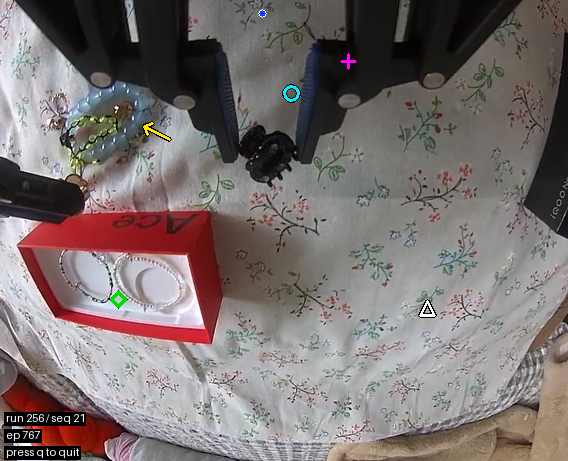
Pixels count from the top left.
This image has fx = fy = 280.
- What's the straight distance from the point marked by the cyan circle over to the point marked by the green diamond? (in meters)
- ~0.22 m
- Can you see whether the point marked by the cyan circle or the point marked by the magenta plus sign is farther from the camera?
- the point marked by the cyan circle
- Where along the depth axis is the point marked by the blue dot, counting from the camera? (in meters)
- ~0.13 m
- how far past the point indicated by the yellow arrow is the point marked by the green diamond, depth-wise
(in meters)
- ~0.04 m
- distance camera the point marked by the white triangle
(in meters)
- ~0.24 m
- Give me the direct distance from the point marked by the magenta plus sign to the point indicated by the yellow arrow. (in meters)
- ~0.16 m
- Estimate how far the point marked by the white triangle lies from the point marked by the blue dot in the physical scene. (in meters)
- ~0.28 m
